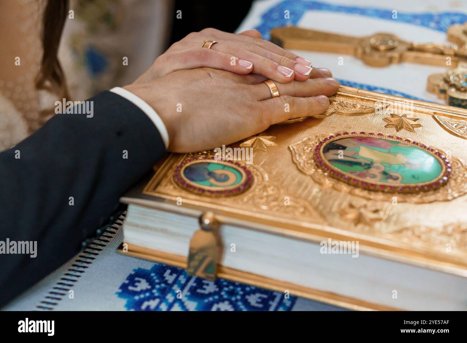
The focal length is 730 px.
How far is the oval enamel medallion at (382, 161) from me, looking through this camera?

507 mm

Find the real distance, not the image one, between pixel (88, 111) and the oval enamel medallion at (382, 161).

205 mm

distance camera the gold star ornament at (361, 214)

453 mm

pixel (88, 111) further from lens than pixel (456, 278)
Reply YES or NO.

YES

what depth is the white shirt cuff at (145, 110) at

505 mm

